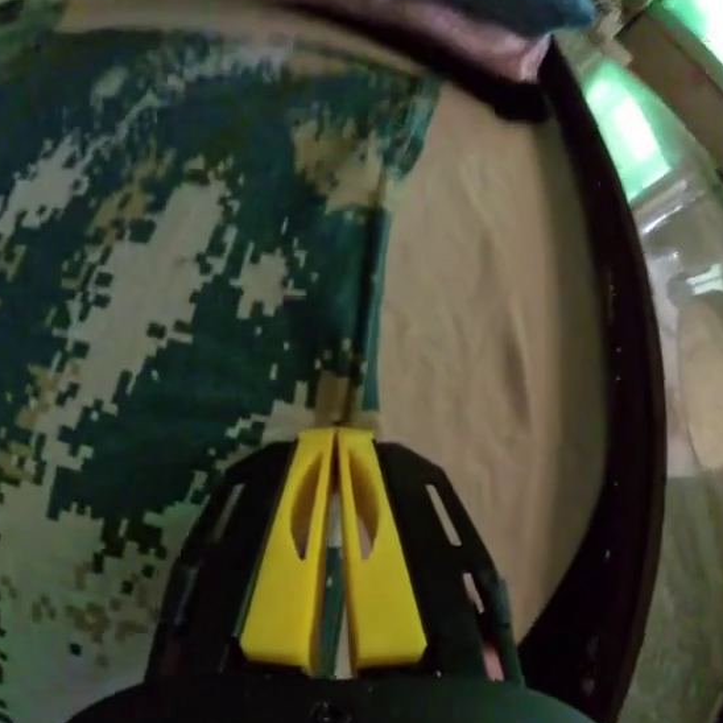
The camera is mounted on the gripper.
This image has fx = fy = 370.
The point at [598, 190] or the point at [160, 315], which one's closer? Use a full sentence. Of the point at [160, 315] and the point at [598, 190], the shallower in depth is the point at [160, 315].
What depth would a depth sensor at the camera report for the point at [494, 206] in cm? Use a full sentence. The camera is separated from the point at [494, 206] by 27.3 centimeters.
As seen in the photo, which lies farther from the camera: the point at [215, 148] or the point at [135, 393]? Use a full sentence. Of the point at [215, 148] and the point at [135, 393], the more distant from the viewpoint is the point at [215, 148].
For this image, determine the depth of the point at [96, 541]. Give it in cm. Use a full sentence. The camera sees the point at [96, 541] at a depth of 13.5 centimeters.
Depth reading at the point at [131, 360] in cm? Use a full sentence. The distance between the lens and the point at [131, 360] is 16.5 centimeters.
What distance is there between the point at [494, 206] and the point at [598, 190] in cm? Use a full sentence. The 3D distance between the point at [494, 206] and the point at [598, 190] comes to 12.9 centimeters.
